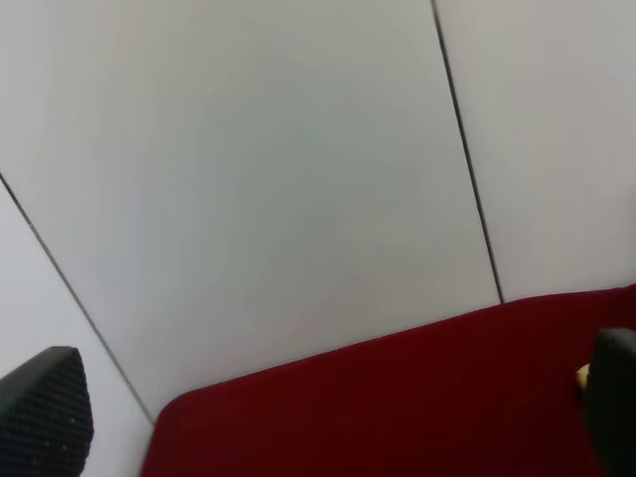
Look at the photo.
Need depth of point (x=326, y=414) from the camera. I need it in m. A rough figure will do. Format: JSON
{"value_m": 0.54}
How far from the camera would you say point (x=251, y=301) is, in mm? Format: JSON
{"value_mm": 593}
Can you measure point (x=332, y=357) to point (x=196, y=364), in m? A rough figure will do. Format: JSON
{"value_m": 0.14}
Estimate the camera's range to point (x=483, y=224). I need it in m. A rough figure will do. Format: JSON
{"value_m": 0.56}
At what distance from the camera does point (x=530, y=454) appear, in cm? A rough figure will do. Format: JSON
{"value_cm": 44}
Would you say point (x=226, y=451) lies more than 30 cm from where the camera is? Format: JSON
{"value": true}
